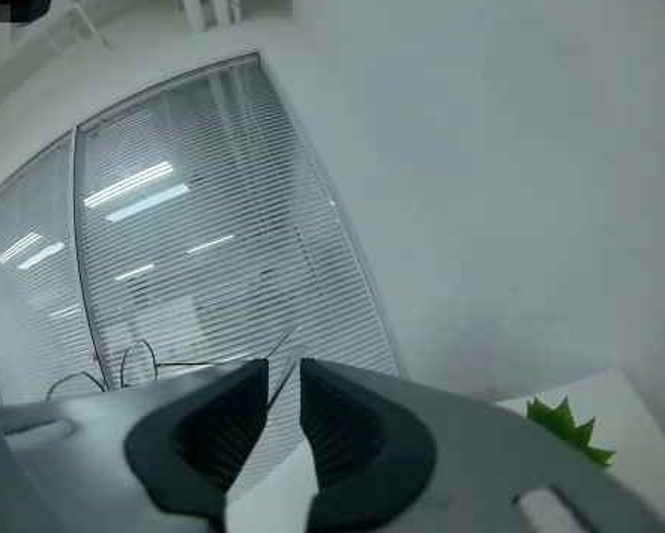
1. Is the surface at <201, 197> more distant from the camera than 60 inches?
no
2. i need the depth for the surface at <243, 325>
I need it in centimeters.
70.6 centimeters
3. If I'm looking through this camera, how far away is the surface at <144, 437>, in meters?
0.038 meters
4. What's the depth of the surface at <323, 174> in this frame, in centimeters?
77.9 centimeters
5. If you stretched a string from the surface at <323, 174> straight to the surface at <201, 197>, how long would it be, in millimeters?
466 millimeters
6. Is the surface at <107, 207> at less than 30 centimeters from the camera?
no
